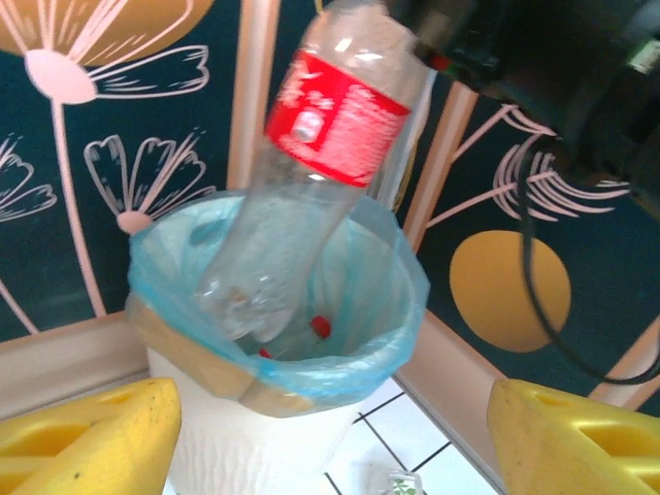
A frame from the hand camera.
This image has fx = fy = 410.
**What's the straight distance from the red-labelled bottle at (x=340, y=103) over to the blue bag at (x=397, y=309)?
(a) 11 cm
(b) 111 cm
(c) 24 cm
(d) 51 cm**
(c) 24 cm

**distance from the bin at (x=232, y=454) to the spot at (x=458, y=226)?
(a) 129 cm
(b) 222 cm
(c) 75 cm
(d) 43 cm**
(d) 43 cm

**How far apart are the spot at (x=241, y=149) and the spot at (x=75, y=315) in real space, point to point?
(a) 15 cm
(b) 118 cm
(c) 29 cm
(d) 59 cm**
(c) 29 cm

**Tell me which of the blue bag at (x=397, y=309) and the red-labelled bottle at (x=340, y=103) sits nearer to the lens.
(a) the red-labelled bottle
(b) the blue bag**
(a) the red-labelled bottle

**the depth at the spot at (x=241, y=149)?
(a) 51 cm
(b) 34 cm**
(a) 51 cm

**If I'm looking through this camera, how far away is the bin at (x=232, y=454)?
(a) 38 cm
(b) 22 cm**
(a) 38 cm

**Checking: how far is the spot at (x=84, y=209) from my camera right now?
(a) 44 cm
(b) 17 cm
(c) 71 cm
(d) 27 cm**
(a) 44 cm

